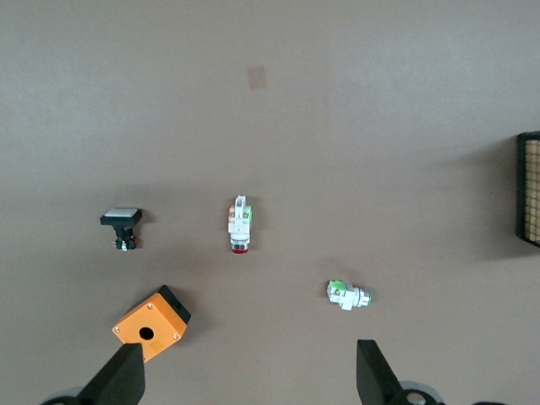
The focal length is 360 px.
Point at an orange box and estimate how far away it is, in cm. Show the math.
Pixel: (155, 325)
Edges: (137, 305), (169, 345)
Size in pixels = √((169 − 137)² + (345 − 305)²) = 51 px
Physical size ≈ 7.6 cm
Depth = focal length × physical size / size in pixels = 360 × 7.6 / 51 = 53.6 cm
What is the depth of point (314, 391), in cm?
61.9
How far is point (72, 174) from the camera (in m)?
0.536
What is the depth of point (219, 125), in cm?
51.7
